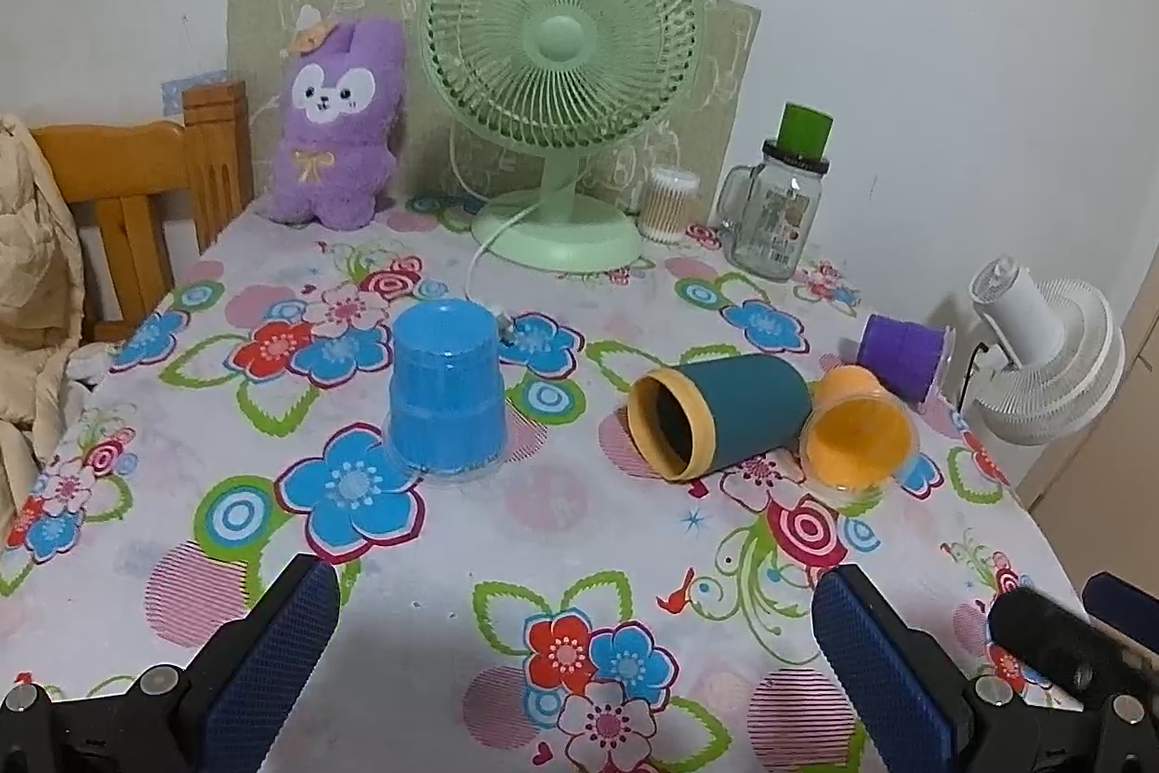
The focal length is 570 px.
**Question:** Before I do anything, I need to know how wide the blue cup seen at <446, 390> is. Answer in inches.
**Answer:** Somewhere near 2.3 in.

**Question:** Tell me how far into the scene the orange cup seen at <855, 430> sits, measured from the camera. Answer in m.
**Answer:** 0.341 m.

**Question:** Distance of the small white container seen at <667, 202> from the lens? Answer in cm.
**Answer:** Roughly 58.9 cm from the viewpoint.

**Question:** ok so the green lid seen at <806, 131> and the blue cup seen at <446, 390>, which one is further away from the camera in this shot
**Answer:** The green lid lies farther out.

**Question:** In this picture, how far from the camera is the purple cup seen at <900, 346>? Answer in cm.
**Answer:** About 42.3 cm from the camera.

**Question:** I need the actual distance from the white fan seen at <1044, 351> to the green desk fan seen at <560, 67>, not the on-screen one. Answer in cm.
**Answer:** Estimated: 75.8 cm.

